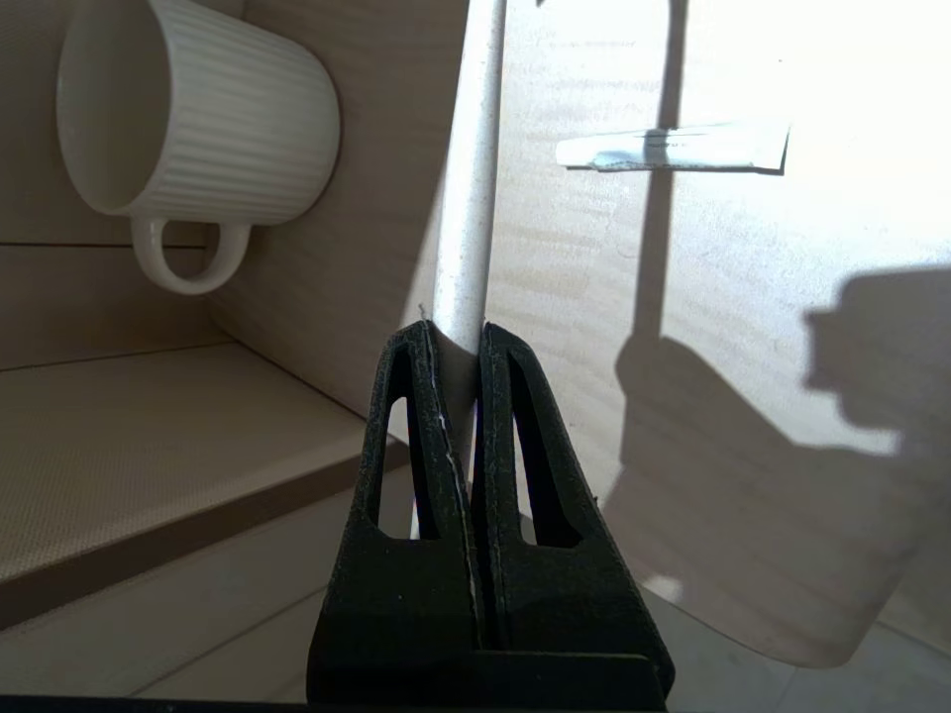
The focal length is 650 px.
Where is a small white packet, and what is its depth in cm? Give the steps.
Location: (672, 150)
Edge pixels: (558, 144), (787, 146)
Size in the image = √((787 − 558)² + (146 − 144)²) = 229 px
Actual size ≈ 7.5 cm
Depth = focal length × actual size / size in the image = 650 × 7.5 / 229 = 21.3 cm
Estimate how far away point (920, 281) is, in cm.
18.8
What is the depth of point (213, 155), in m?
0.255
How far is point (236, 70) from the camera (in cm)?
25.5
